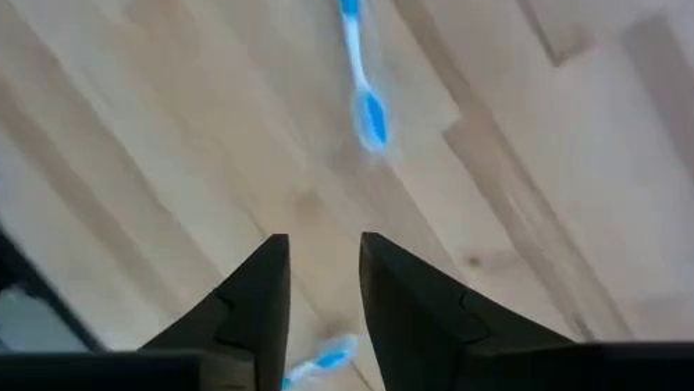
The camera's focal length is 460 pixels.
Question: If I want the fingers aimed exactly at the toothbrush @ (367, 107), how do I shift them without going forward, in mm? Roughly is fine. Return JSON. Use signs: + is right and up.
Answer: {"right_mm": 29, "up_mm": 9}

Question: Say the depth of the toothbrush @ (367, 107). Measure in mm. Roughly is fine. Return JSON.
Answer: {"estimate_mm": 230}

